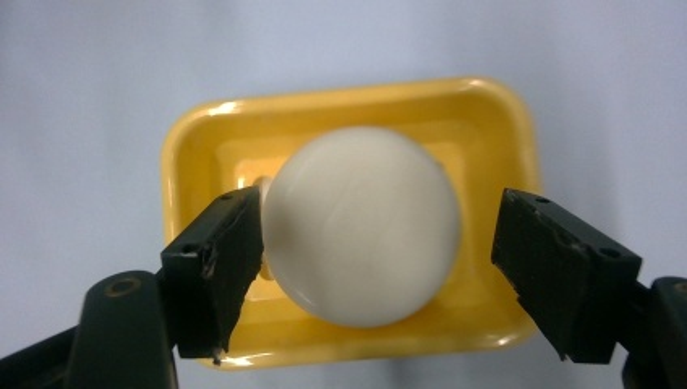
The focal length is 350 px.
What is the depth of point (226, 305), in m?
0.07
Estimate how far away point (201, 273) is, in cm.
6.5
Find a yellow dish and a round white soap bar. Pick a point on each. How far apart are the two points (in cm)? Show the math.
Yellow dish: pixel (232, 141), depth ≈ 14.0 cm
Round white soap bar: pixel (362, 218), depth ≈ 11.0 cm
Gap in the image plane ≈ 5.7 cm
Depth gap = 14.0 − 11.0 = 3.0 cm
Straight-line distance = √(gap in the image plane² + depth gap²) = √(5.7² + 3.0²) = 6.4 cm
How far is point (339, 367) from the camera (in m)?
0.15
